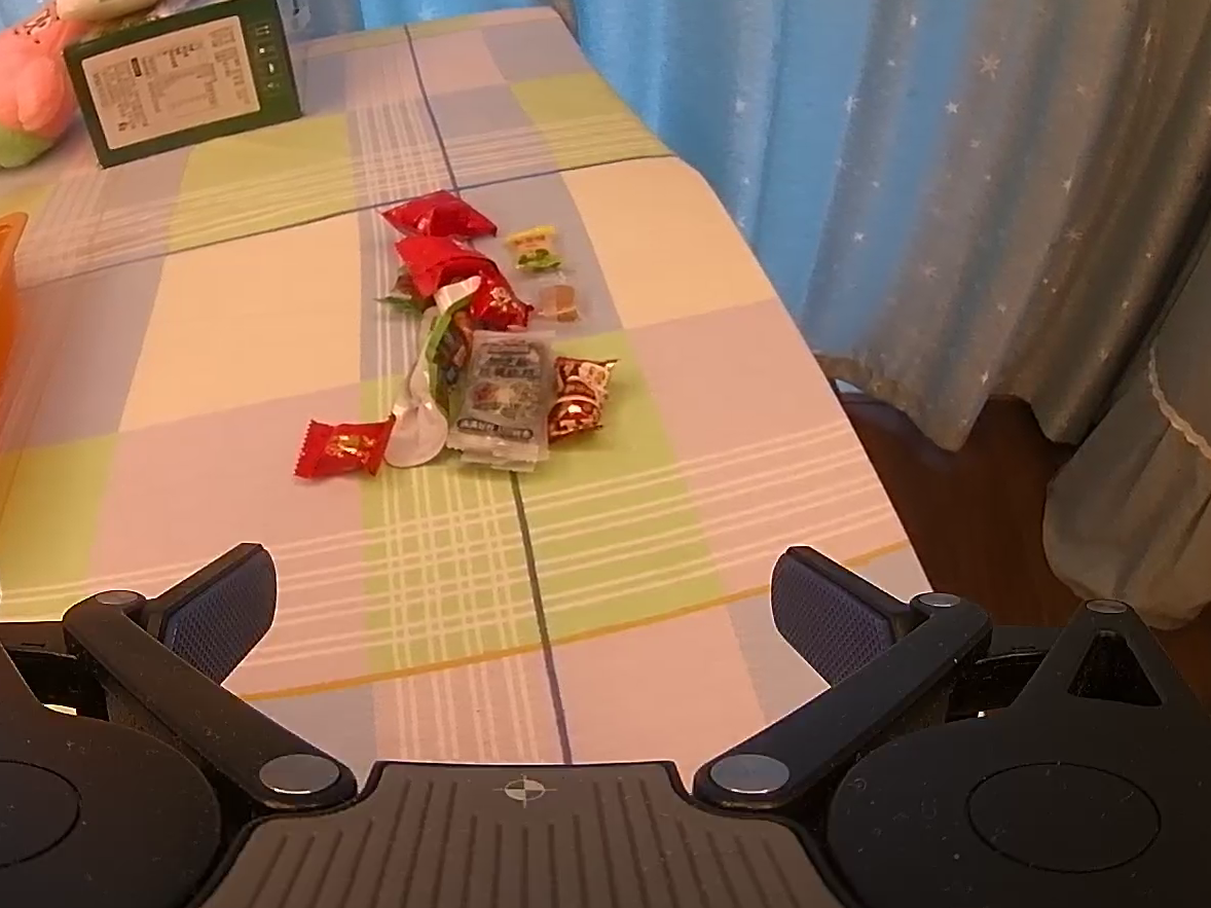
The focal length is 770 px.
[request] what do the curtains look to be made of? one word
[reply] Fabric
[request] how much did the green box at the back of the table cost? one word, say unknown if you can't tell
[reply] Unknown
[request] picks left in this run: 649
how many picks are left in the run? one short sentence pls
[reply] There are 649 picks left in this run.
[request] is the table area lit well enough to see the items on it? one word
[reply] Yes
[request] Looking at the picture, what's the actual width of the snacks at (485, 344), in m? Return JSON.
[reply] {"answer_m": 0.047}
